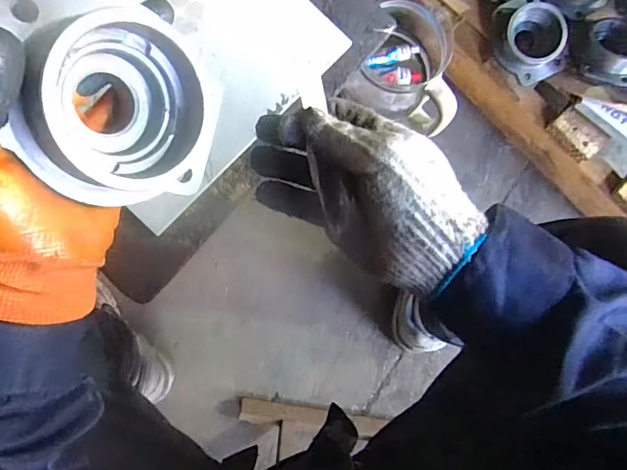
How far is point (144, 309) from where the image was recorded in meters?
0.778

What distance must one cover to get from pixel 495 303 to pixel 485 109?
2.264 ft

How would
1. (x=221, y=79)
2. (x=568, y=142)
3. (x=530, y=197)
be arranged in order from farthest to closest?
1. (x=530, y=197)
2. (x=568, y=142)
3. (x=221, y=79)

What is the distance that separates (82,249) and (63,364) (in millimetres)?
69

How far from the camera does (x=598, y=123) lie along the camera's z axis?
2.439 ft

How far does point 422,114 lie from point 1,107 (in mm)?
697

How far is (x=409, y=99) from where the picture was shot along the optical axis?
0.697 meters

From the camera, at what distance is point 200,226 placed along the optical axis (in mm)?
508

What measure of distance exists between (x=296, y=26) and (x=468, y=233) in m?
0.379

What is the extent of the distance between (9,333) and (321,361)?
612 millimetres

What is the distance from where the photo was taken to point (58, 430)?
26.0 cm

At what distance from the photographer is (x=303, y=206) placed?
1.039ft

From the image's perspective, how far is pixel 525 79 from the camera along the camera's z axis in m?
0.716

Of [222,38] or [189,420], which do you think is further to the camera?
[189,420]

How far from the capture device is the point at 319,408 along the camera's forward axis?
0.795m

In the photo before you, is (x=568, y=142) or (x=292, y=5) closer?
(x=292, y=5)

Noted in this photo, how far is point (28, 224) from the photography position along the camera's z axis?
0.211 metres

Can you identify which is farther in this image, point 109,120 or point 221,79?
point 221,79

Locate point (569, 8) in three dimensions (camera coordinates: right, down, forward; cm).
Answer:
(39.1, -34.6, 69.7)

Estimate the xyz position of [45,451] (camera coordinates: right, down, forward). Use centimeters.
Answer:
(-14.2, 11.4, 25.2)

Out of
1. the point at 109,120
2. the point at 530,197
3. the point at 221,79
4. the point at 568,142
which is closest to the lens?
the point at 109,120

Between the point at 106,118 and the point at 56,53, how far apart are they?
0.259 feet

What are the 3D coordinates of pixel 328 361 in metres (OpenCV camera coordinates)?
(0.026, 0.214, 0.802)
